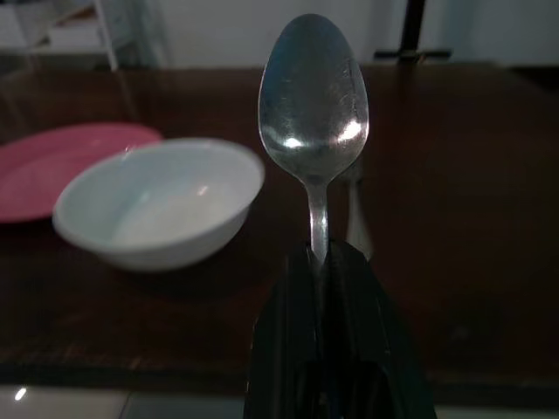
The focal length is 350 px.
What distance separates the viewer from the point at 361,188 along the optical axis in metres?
0.35

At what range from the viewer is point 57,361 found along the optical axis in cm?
21.5

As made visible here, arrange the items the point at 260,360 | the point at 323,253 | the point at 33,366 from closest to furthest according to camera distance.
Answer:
the point at 260,360 < the point at 323,253 < the point at 33,366

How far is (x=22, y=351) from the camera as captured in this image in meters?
0.22

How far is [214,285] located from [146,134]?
0.895 ft

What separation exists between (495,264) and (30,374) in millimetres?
317

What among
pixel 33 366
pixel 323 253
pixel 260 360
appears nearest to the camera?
pixel 260 360

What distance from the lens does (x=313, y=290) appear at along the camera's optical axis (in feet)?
0.27

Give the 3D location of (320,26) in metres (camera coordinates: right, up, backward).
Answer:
(0.014, 0.067, -0.133)

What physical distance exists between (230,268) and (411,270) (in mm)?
133

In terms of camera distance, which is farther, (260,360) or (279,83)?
(279,83)

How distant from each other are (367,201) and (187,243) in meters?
0.18

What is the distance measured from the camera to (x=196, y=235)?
8.96 inches

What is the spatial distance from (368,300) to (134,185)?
0.907 ft

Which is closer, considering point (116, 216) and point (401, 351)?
point (401, 351)

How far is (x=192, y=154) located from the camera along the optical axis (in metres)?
0.32

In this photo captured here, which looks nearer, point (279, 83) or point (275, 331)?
point (275, 331)

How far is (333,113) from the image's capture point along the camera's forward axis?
124 mm

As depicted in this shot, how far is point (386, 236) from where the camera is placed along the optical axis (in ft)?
0.96

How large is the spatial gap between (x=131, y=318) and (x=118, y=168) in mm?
133

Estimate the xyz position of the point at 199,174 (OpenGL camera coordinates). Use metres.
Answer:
(-0.074, 0.030, -0.321)

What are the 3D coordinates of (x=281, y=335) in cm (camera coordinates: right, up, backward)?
(0.0, -2.5, -6.9)

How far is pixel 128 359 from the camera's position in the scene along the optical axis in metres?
0.21
